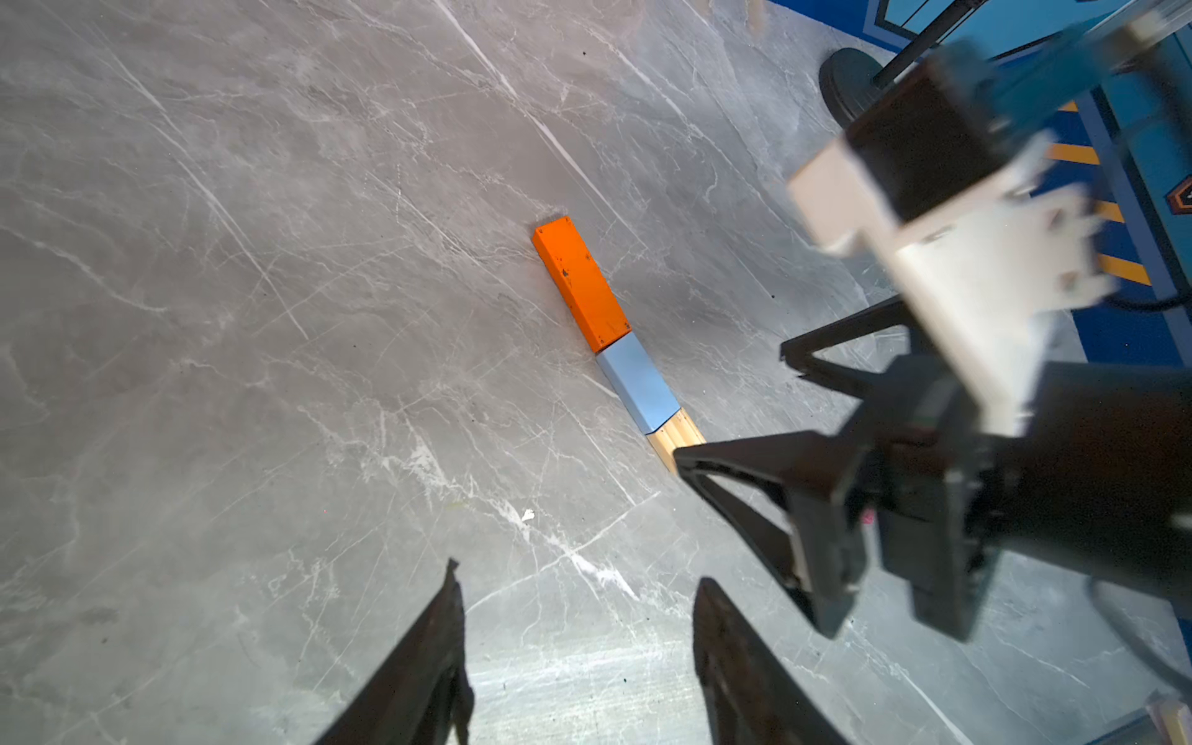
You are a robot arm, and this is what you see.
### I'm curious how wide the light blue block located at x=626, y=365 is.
Approximately 31 mm

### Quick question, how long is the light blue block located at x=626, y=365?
Approximately 61 mm

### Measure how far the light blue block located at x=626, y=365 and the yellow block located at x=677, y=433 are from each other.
Approximately 54 mm

